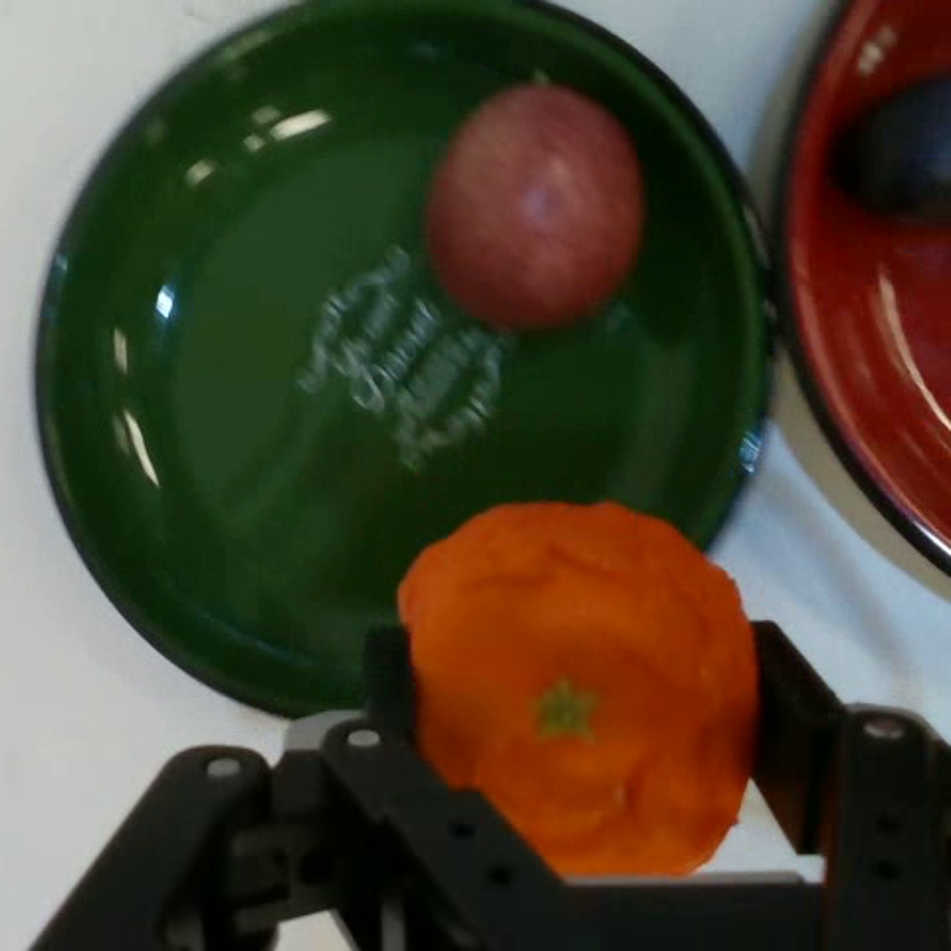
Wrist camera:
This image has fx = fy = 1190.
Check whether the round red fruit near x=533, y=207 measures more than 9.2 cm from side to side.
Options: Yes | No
No

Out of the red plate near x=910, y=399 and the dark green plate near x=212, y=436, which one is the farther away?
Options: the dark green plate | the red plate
the dark green plate

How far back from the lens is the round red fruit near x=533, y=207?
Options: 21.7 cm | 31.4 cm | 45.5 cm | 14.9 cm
31.4 cm

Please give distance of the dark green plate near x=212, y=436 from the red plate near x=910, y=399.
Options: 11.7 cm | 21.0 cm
21.0 cm

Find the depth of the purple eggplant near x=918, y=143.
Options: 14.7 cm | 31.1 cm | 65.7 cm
31.1 cm

